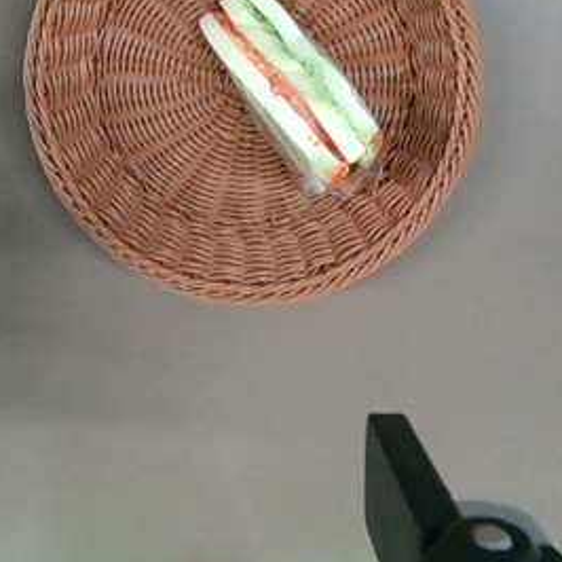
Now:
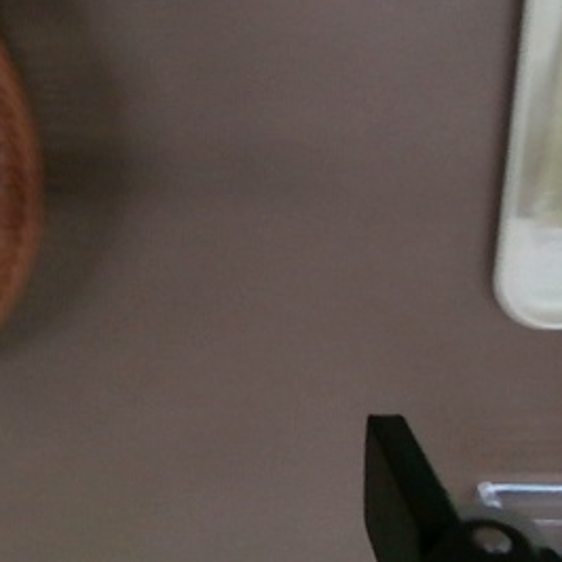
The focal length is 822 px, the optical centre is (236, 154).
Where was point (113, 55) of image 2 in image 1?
[511, 38]
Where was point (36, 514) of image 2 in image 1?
[364, 430]
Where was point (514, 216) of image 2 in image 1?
out of view
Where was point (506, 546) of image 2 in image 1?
on the gripper
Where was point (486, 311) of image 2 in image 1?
out of view
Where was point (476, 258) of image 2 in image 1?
out of view
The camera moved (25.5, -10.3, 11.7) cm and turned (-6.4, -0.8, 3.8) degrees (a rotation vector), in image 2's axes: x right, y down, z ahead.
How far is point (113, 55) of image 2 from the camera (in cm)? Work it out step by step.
In image 1: (511, 38)
Lens distortion: small
Corrected for the turn = (511, 38) rotated by (6.4, 0.8, -3.8) degrees = (519, -77)
Disparity in x = 519 − 113 = 406 px
Pixels from centre = 519 − 236 = 283 px
Depth = (focal length × move right − pixels from centre × move ahead) / disparity = (822 × 25.5 − 283 × 11.7) / 406 = (20961 − 3311.1) / 406 = 17649.9 / 406 = 43.5 cm
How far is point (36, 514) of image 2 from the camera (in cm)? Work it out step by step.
In image 1: (364, 430)
Lens distortion: small
Corrected for the turn = (364, 430) rotated by (6.4, 0.8, -3.8) degrees = (386, 323)
Disparity in x = 386 − 36 = 350 px
Pixels from centre = 386 − 236 = 150 px
Depth = (focal length × move right − pixels from centre × move ahead) / disparity = (822 × 25.5 − 150 × 11.7) / 350 = (20961 − 1755) / 350 = 19206 / 350 = 54.9 cm
